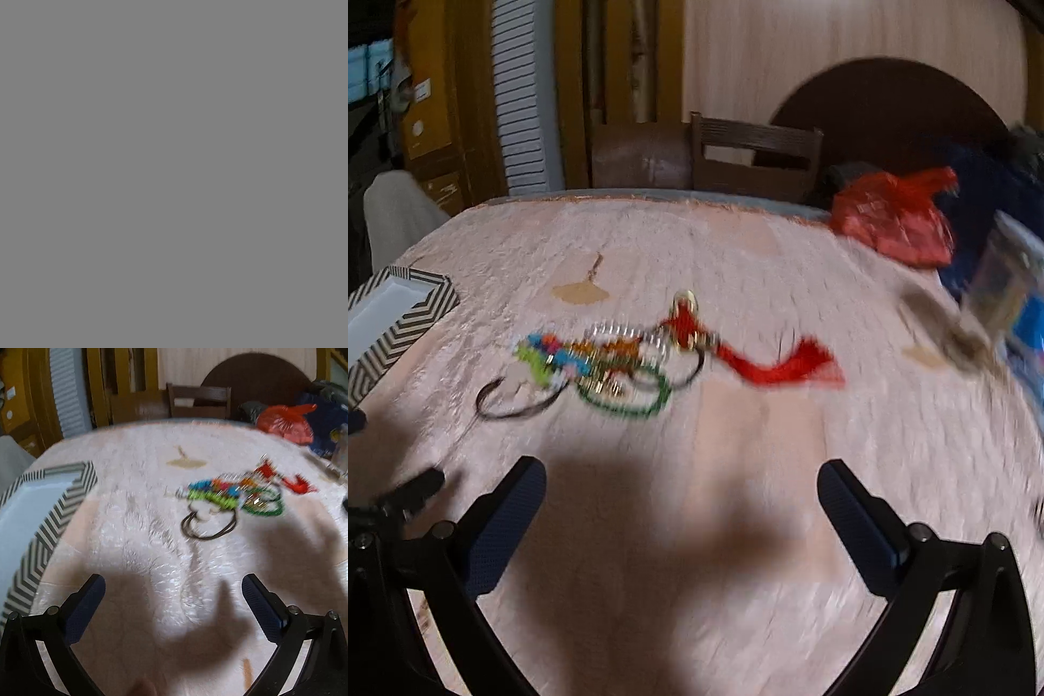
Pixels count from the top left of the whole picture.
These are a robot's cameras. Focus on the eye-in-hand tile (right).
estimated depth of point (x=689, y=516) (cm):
17
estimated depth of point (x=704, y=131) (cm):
81
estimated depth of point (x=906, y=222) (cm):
41
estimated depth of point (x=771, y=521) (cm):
17
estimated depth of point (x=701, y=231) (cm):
46
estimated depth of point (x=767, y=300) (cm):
34
